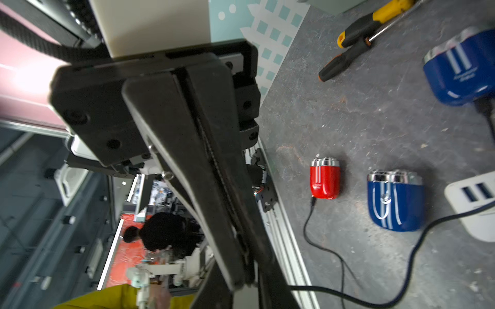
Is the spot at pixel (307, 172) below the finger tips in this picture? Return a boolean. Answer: False
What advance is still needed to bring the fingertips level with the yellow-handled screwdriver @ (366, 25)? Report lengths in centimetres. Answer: 28.4 centimetres
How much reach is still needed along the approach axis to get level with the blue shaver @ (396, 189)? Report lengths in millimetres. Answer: 106 millimetres
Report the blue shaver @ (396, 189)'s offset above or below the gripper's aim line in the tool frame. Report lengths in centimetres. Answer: Down by 4.5 centimetres
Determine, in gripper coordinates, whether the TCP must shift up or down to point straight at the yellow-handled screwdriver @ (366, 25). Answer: Up
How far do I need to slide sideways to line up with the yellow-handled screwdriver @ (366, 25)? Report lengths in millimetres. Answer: Right by 204 millimetres
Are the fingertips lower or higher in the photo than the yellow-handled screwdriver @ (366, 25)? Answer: Lower
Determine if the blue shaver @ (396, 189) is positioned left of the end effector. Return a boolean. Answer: False
